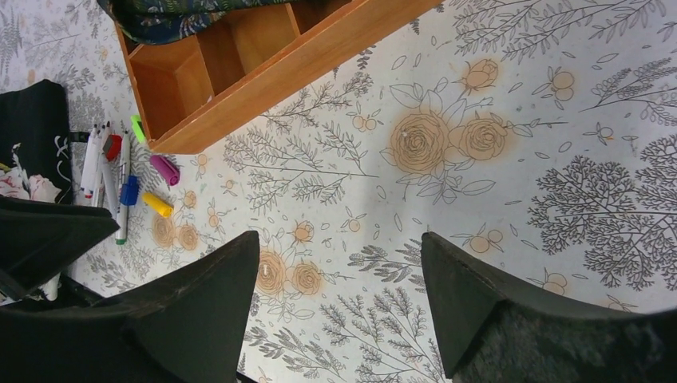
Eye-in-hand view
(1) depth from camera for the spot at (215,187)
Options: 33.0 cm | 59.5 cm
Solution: 33.0 cm
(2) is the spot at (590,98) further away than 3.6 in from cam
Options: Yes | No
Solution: Yes
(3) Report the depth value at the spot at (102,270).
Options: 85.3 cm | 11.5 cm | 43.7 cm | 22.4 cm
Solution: 43.7 cm
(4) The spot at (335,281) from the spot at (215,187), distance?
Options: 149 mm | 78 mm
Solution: 149 mm
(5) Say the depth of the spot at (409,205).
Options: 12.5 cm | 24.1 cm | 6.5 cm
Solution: 24.1 cm
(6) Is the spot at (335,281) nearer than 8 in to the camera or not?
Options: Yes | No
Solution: No
